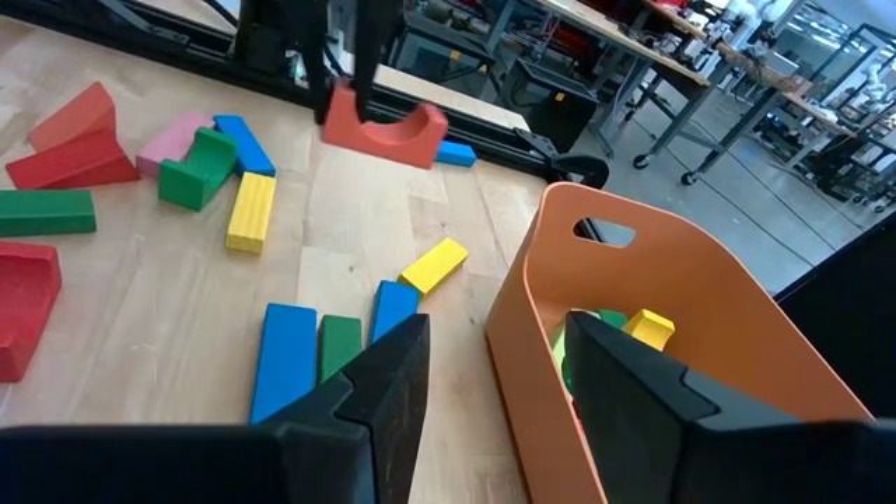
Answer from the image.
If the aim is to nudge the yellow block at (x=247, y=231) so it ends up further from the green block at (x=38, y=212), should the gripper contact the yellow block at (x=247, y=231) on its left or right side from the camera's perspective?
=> left
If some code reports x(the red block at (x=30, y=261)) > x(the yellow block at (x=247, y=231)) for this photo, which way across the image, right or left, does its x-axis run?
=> left
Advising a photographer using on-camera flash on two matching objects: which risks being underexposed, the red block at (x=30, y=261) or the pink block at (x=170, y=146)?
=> the pink block
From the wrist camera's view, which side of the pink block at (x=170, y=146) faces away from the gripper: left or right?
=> left
